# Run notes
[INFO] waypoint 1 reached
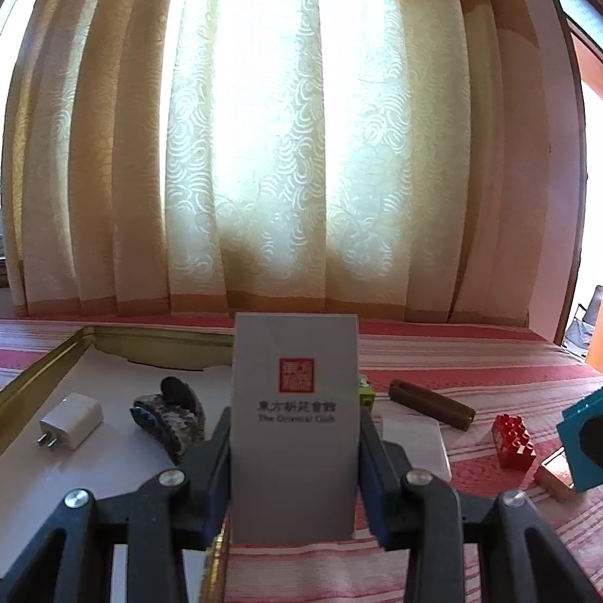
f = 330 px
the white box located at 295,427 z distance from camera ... 0.095 metres
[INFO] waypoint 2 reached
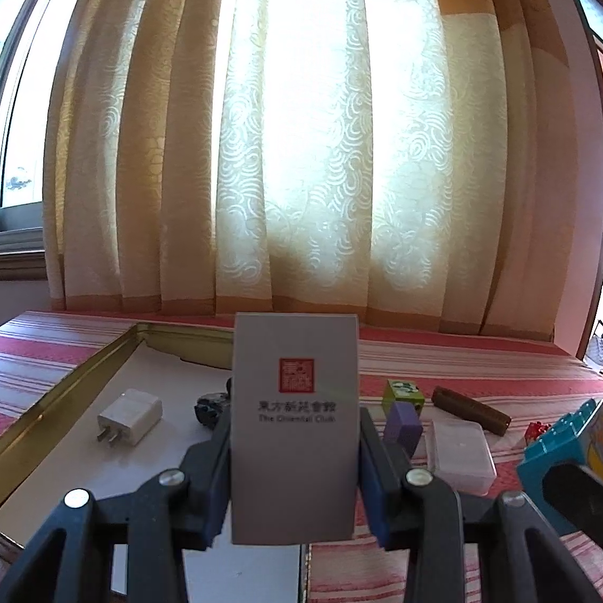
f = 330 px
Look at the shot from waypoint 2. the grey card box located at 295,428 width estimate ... 0.040 metres
